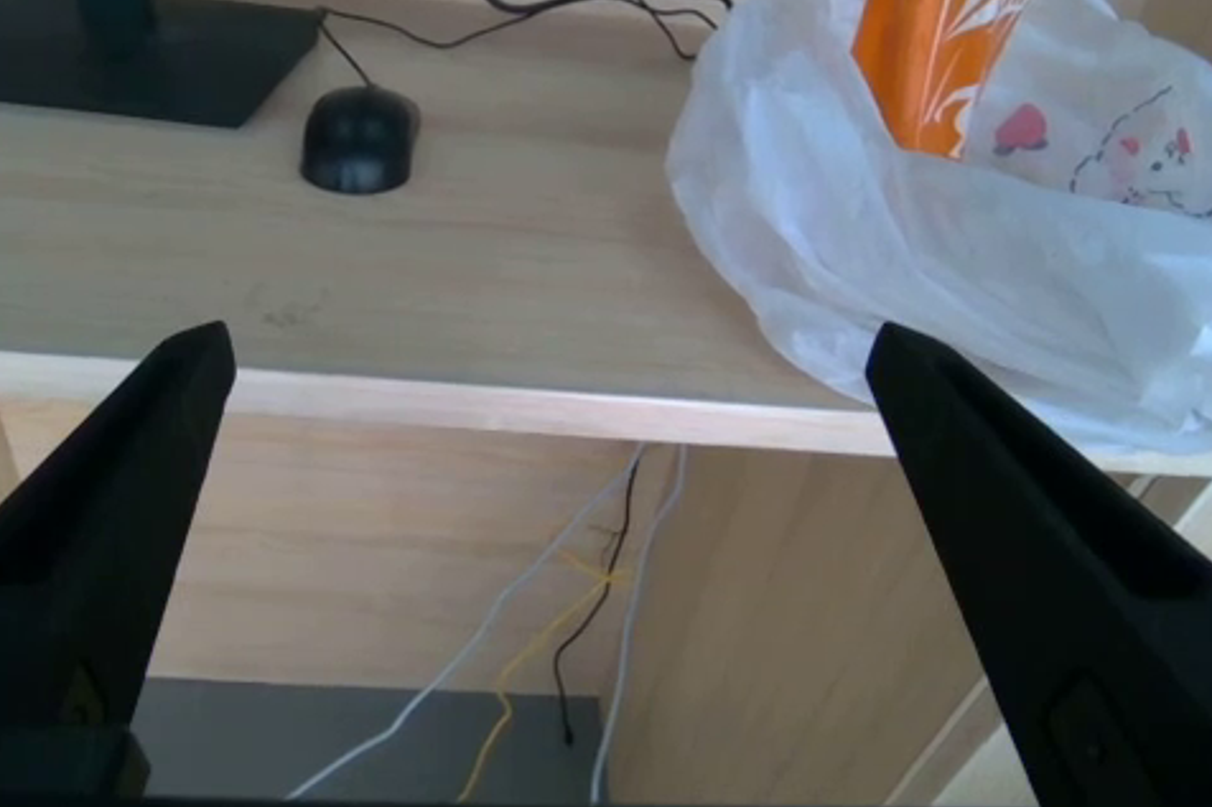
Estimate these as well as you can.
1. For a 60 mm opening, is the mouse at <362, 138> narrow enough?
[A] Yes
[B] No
[A]
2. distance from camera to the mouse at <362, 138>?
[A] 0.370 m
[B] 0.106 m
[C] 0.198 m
[A]
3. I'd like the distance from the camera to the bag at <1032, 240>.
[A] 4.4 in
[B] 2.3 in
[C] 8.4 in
[C]
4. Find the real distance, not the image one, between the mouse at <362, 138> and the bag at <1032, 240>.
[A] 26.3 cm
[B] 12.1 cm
[A]
